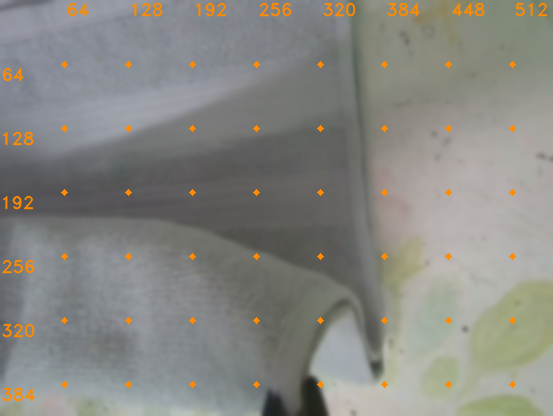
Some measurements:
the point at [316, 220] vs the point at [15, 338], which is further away point at [316, 220]
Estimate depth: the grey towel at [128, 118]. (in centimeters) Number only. 21.6
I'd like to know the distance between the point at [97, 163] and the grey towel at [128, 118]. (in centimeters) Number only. 3.6
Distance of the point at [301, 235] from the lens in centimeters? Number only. 19.9
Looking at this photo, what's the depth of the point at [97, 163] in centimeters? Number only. 23.1
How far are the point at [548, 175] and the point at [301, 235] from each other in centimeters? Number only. 11.6
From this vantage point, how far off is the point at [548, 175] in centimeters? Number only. 15.6
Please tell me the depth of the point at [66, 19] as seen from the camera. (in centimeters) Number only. 21.3
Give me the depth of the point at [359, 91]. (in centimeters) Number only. 17.3
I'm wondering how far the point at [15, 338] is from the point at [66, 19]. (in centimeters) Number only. 16.0
